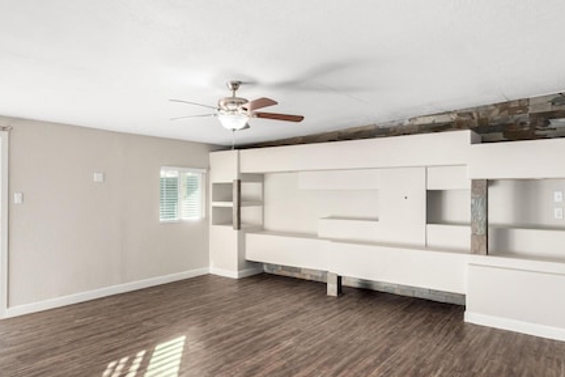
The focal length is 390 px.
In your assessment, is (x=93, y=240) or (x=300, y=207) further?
(x=300, y=207)

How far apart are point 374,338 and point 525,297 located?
5.89 ft

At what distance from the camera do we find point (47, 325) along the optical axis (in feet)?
14.7

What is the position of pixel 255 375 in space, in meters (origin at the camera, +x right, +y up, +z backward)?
(-0.24, -1.61, -3.35)

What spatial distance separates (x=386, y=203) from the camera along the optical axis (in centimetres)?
573

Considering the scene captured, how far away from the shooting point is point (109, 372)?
132 inches

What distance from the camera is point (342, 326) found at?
15.2 ft

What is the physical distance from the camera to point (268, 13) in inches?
91.9

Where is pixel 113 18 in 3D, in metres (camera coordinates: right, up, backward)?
(-1.02, 1.02, -2.26)

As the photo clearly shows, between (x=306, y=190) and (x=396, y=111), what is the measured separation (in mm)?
2310

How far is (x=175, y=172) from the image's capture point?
22.6ft

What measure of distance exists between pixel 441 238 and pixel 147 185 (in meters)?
4.56

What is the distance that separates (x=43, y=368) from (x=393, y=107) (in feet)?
15.4

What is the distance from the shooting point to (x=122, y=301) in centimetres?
546

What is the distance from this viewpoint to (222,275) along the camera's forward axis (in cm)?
719

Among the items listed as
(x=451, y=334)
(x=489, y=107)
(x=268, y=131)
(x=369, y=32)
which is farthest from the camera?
(x=268, y=131)

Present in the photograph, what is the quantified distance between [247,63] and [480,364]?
134 inches

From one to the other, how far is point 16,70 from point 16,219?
252cm

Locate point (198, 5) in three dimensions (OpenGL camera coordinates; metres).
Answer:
(-0.49, 1.05, -2.19)

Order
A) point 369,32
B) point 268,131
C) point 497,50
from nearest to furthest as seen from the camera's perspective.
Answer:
point 369,32, point 497,50, point 268,131

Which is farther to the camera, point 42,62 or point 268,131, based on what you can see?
point 268,131

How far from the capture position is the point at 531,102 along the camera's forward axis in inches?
195
